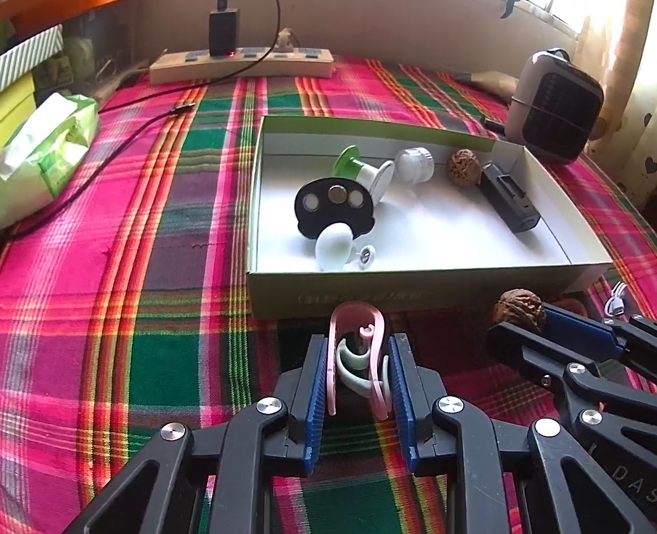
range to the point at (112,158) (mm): 220
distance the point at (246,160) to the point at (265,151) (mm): 16
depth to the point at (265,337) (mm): 148
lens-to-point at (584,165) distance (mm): 358
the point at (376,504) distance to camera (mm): 105
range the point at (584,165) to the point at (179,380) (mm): 553
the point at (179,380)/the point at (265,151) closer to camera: point at (179,380)
